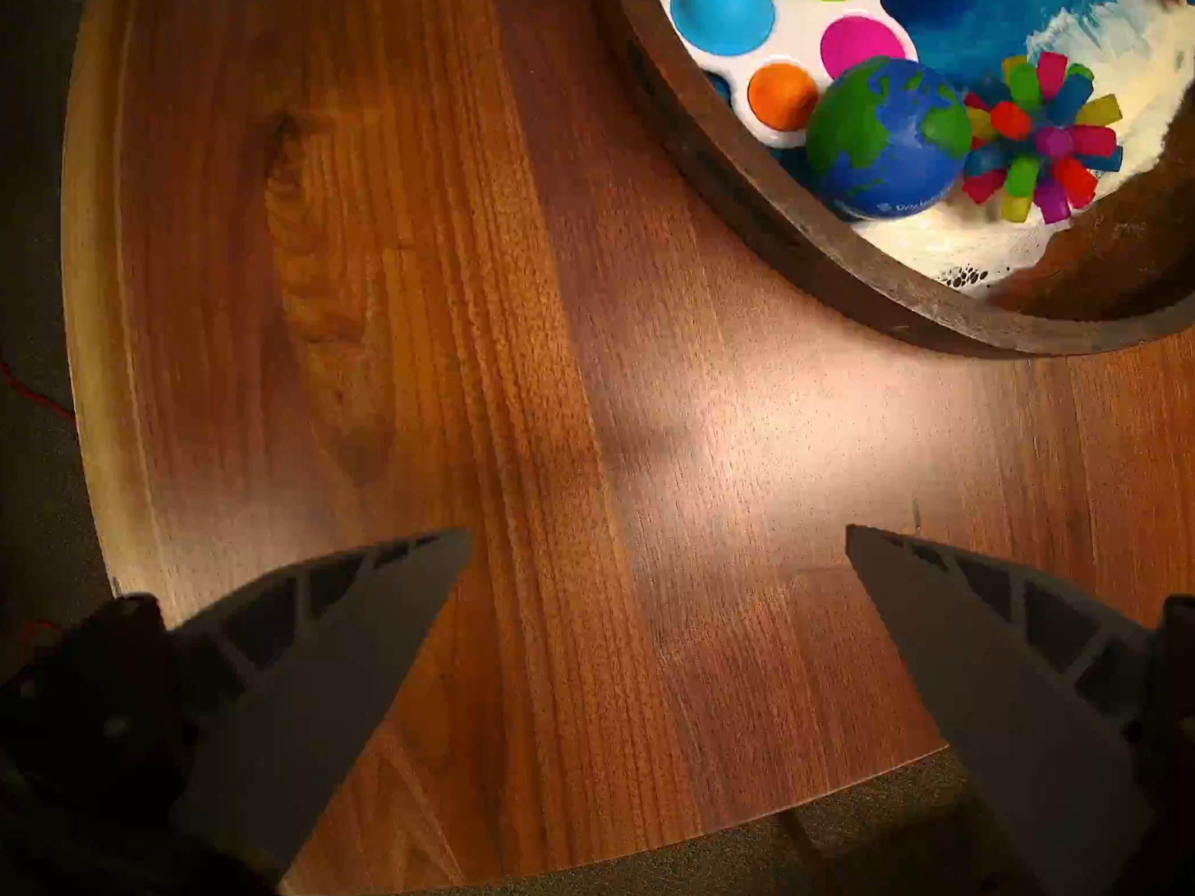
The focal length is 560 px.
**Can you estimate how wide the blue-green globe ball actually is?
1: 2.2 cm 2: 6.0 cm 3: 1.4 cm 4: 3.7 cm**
2

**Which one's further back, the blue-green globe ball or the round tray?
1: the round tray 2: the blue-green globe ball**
1

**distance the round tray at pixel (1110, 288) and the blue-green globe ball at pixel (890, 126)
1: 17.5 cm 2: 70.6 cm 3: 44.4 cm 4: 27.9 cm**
1

